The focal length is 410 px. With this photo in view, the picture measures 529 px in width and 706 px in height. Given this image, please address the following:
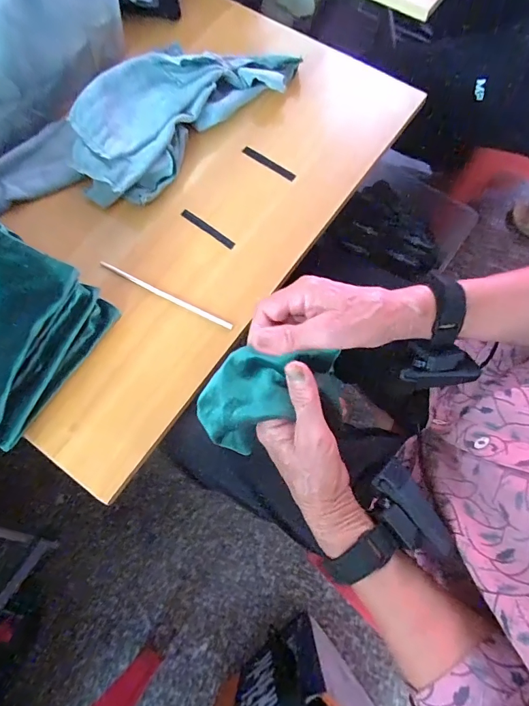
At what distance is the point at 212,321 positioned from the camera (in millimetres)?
434

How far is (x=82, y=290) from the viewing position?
0.388 metres

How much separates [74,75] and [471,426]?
0.584m

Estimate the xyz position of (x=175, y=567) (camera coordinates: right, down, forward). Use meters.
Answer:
(-0.176, 0.424, 0.813)

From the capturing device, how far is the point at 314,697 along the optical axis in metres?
0.471

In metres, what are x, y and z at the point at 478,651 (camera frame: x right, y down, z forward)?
(0.153, 0.212, 0.290)

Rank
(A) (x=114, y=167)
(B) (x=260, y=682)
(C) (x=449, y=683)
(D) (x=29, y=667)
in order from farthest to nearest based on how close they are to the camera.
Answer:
(D) (x=29, y=667) > (B) (x=260, y=682) > (A) (x=114, y=167) > (C) (x=449, y=683)

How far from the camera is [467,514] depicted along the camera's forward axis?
0.328 metres

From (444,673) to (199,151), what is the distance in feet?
1.816

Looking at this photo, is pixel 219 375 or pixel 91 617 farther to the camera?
pixel 91 617

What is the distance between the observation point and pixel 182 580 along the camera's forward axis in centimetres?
80.4

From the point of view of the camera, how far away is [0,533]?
75.1 cm

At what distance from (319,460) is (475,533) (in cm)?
12.8

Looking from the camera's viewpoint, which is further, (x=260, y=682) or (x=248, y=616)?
(x=248, y=616)

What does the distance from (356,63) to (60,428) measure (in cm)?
56.5

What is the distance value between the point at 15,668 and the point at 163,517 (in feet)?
1.080

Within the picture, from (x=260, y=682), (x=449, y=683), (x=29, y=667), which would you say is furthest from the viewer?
(x=29, y=667)

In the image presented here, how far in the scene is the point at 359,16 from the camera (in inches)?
27.43

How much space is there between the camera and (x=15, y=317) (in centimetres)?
37.0

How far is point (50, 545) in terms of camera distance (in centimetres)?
79.7

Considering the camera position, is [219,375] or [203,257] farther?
[203,257]

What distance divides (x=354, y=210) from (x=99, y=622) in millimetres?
941

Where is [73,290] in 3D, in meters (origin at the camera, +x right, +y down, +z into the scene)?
(-0.177, -0.058, 0.382)
